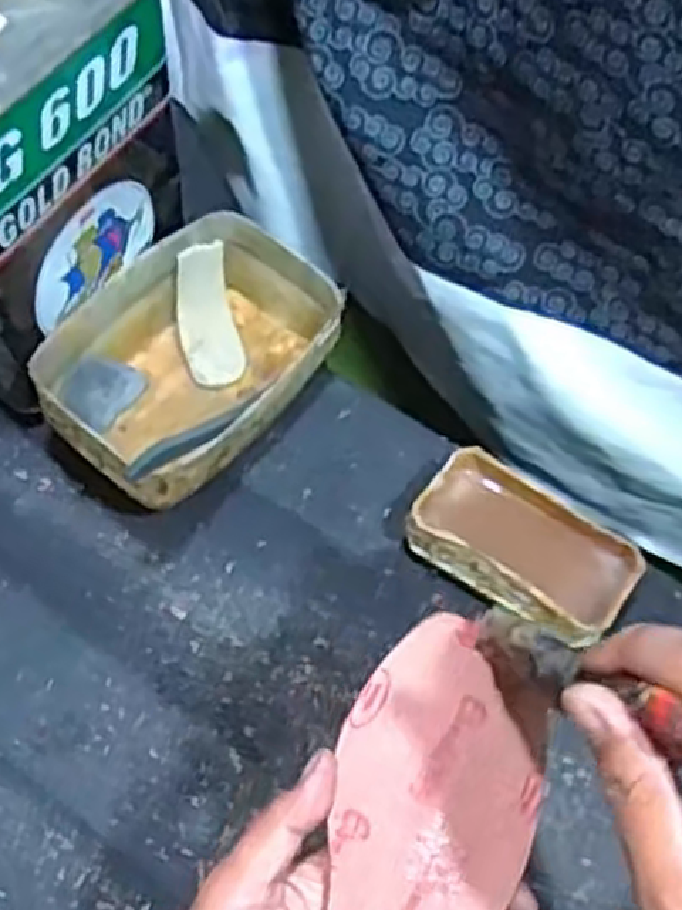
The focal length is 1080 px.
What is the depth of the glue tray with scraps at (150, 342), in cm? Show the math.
Opposite edges: (81, 456), (290, 248)
Actual span ≈ 18.3 cm
Span in pixels = √((290 − 81)² + (456 − 248)²) = 295 px
Distance = focal length × actual span / span in pixels = 1080 × 18.3 / 295 = 67.0 cm
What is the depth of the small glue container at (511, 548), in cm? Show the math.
Opposite edges: (425, 485), (622, 610)
Actual span ≈ 13.6 cm
Span in pixels = √((622 − 425)² + (610 − 485)²) = 233 px
Distance = focal length × actual span / span in pixels = 1080 × 13.6 / 233 = 63.0 cm
